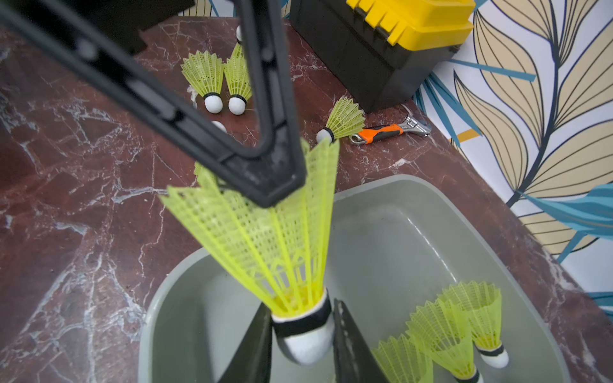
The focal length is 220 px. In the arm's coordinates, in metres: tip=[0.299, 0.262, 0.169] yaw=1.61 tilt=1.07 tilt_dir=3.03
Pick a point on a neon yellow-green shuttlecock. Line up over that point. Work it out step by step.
Neon yellow-green shuttlecock: pixel (275, 242)
Spot straight below the gripper: (302, 311)
Gap right in the image ≈ -0.019 m
Gap up in the image ≈ 0.016 m
Image right, in the arm's axes = (cos(yaw), sin(yaw)) = (cos(1.61), sin(1.61)) = (-0.039, 0.999)
Image up, in the arm's axes = (-sin(yaw), cos(yaw)) = (-0.999, -0.039)
Move = gap right * image right + gap up * image up = -0.019 * (-0.039, 0.999) + 0.016 * (-0.999, -0.039) = (-0.015, -0.020) m
Goal = tip + move = (0.299, 0.262) + (-0.015, -0.020) = (0.284, 0.242) m
Length of the move = sqrt((-0.015)^2 + (-0.020)^2) = 0.025 m
Already lined up (within 0.02 m)? 0.025 >= 0.02, so no
